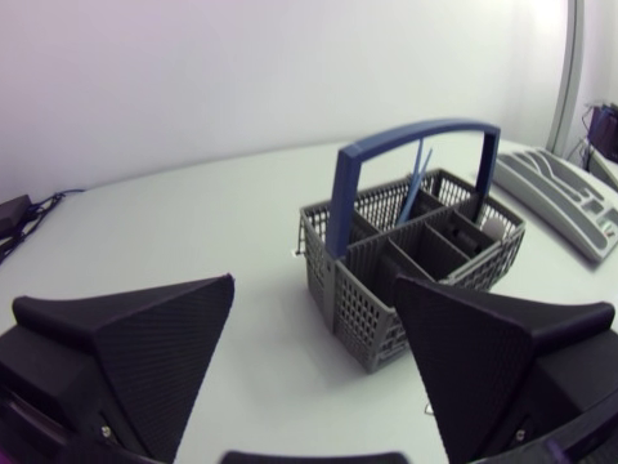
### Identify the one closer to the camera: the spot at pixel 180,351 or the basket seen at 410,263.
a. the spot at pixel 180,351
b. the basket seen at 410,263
a. the spot at pixel 180,351

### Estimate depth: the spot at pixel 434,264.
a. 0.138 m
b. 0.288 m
b. 0.288 m

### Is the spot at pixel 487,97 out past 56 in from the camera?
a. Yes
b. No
b. No

